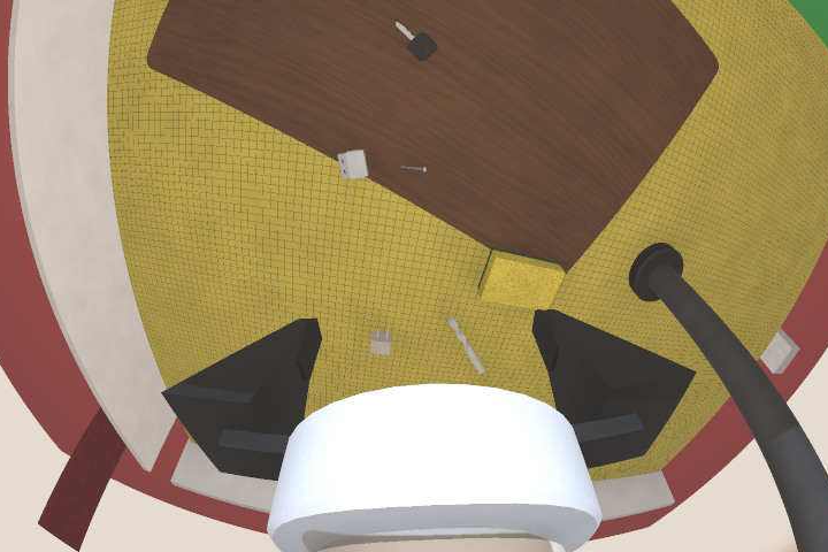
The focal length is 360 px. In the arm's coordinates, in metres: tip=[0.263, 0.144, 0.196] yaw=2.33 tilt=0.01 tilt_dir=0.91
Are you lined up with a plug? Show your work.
Plug: pixel (353, 165)
Going straight down, the gripper lands at: (420, 160)
Error right in the image ~ -0.072 m
Error up in the image ~ 0.001 m
Image right, in the arm's axes = (cos(yaw), sin(yaw)) = (cos(2.33), sin(2.33)) = (-0.688, 0.725)
Image up, in the arm's axes = (-sin(yaw), cos(yaw)) = (-0.725, -0.688)
Move = error right * image right + error up * image up = -0.072 * (-0.688, 0.725) + 0.001 * (-0.725, -0.688) = (0.049, -0.053) m
Target = tip + move = (0.263, 0.144) + (0.049, -0.053) = (0.312, 0.091) m
Length of the move = sqrt(0.049**2 + (-0.053)**2) = 0.072 m
Lined up (within 0.02 m)? 0.072 >= 0.02, so no
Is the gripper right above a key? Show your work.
Key: pixel (419, 44)
Going straight down, the gripper lands at: (420, 160)
Error right in the image ~ 0.002 m
Error up in the image ~ 0.126 m
Image right, in the arm's axes = (cos(yaw), sin(yaw)) = (cos(2.33), sin(2.33)) = (-0.688, 0.725)
Image up, in the arm's axes = (-sin(yaw), cos(yaw)) = (-0.725, -0.688)
Move = error right * image right + error up * image up = 0.002 * (-0.688, 0.725) + 0.126 * (-0.725, -0.688) = (-0.093, -0.085) m
Target = tip + move = (0.263, 0.144) + (-0.093, -0.085) = (0.170, 0.059) m
Length of the move = sqrt((-0.093)**2 + (-0.085)**2) = 0.126 m
Lined up (within 0.02 m)? 0.126 >= 0.02, so no
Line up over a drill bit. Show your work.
Drill bit: pixel (467, 346)
Going straight down, the gripper lands at: (420, 160)
Error right in the image ~ 0.058 m
Error up in the image ~ -0.262 m
Image right, in the arm's axes = (cos(yaw), sin(yaw)) = (cos(2.33), sin(2.33)) = (-0.688, 0.725)
Image up, in the arm's axes = (-sin(yaw), cos(yaw)) = (-0.725, -0.688)
Move = error right * image right + error up * image up = 0.058 * (-0.688, 0.725) + (-0.262) * (-0.725, -0.688) = (0.150, 0.222) m
Target = tip + move = (0.263, 0.144) + (0.150, 0.222) = (0.413, 0.366) m
Length of the move = sqrt(0.150**2 + 0.222**2) = 0.268 m
Lined up already (within 0.02 m)? 0.268 >= 0.02, so no
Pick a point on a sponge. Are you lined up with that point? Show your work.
Sponge: pixel (520, 280)
Going straight down, the gripper lands at: (420, 160)
Error right in the image ~ 0.115 m
Error up in the image ~ -0.138 m
Image right, in the arm's axes = (cos(yaw), sin(yaw)) = (cos(2.33), sin(2.33)) = (-0.688, 0.725)
Image up, in the arm's axes = (-sin(yaw), cos(yaw)) = (-0.725, -0.688)
Move = error right * image right + error up * image up = 0.115 * (-0.688, 0.725) + (-0.138) * (-0.725, -0.688) = (0.021, 0.178) m
Target = tip + move = (0.263, 0.144) + (0.021, 0.178) = (0.284, 0.322) m
Length of the move = sqrt(0.021**2 + 0.178**2) = 0.179 m
Lined up (within 0.02 m)? 0.179 >= 0.02, so no
